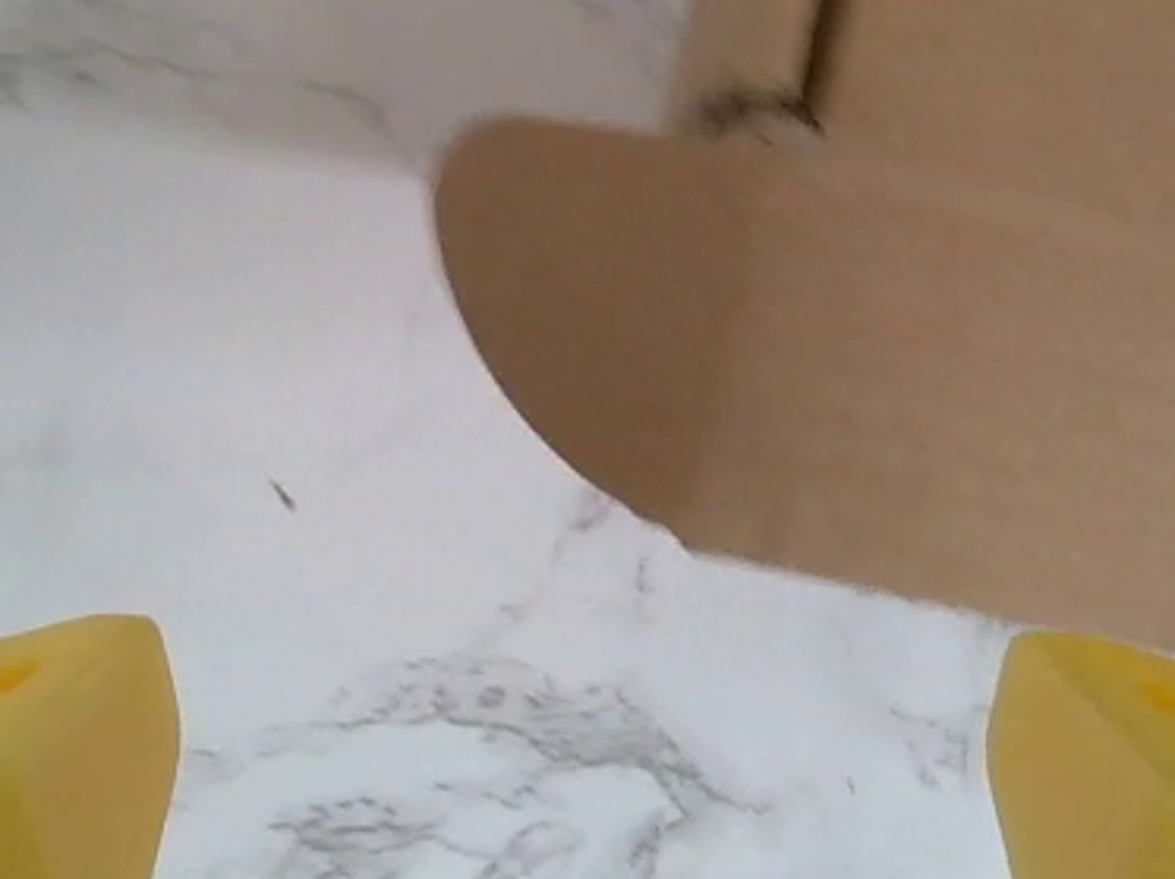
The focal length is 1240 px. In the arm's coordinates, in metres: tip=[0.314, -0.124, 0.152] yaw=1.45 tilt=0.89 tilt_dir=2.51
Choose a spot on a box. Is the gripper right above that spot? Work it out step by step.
Box: at (1094, 259)
Where the gripper would land: (172, 624)
Offset right in the picture ~ 0.074 m
Offset up in the picture ~ 0.046 m
Picture right, in the arm's axes = (cos(yaw), sin(yaw)) = (cos(1.45), sin(1.45)) = (0.121, 0.993)
Picture up, in the arm's axes = (-sin(yaw), cos(yaw)) = (-0.993, 0.121)
Move = offset right * picture right + offset up * picture up = 0.074 * (0.121, 0.993) + 0.046 * (-0.993, 0.121) = (-0.037, 0.079) m
Target = tip + move = (0.314, -0.124) + (-0.037, 0.079) = (0.277, -0.045) m
Length of the move = sqrt((-0.037)**2 + 0.079**2) = 0.087 m
Lined up (within 0.02 m)? 0.087 >= 0.02, so no
